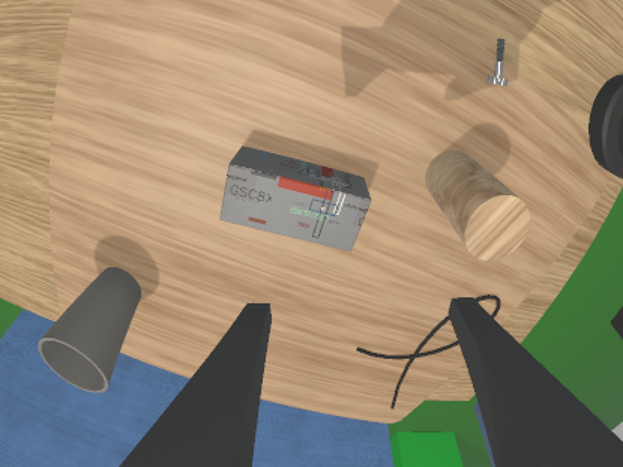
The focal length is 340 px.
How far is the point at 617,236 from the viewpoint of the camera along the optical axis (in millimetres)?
1115

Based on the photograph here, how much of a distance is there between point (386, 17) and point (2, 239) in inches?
16.62

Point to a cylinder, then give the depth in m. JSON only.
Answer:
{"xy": [478, 204], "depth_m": 0.158}

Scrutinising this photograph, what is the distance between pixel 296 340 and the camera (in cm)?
31.8

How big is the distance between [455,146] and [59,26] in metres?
0.308

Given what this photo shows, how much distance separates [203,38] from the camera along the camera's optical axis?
7.26 inches

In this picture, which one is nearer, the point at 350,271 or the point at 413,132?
the point at 413,132

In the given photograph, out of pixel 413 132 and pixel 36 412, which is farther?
pixel 36 412

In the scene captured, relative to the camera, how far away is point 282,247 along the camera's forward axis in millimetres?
263

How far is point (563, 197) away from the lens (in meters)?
0.234

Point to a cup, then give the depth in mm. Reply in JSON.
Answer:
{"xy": [92, 331], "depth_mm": 209}

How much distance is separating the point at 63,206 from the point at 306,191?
224mm

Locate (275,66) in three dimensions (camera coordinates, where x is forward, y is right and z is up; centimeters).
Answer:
(19.5, -2.3, 10.5)

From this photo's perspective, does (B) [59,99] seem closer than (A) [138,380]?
Yes

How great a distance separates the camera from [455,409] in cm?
176.0

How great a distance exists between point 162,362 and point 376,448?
46.1 centimetres

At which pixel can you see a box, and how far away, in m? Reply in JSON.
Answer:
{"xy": [294, 198], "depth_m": 0.199}

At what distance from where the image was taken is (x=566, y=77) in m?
0.184

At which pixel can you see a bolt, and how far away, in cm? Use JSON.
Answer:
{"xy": [499, 65], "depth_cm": 17.8}

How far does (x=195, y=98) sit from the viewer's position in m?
0.205

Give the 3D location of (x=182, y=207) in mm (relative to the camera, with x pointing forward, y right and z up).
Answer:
(247, -99, 20)
